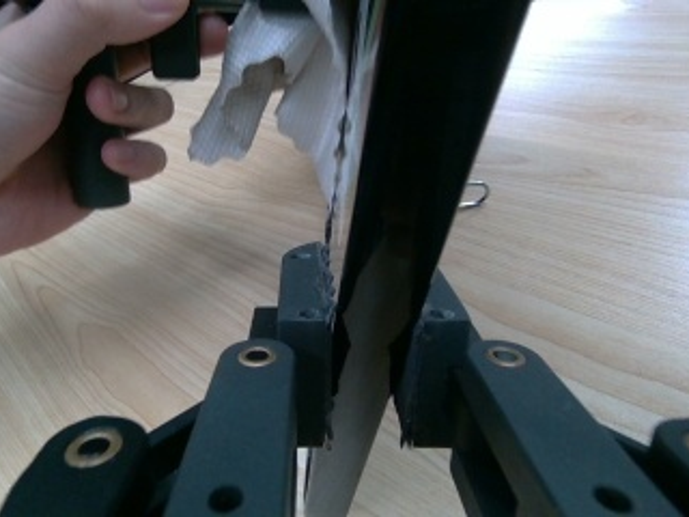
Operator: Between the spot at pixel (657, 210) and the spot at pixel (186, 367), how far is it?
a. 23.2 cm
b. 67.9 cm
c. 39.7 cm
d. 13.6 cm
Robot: a
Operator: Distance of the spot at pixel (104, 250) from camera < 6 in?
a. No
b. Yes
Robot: a
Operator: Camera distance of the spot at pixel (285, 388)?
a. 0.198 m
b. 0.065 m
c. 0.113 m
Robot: b
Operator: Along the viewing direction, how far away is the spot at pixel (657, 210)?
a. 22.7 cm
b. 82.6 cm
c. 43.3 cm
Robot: a
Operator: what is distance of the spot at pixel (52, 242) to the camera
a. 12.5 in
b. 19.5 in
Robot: a
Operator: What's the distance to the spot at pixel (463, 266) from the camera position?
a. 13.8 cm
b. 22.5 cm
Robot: b
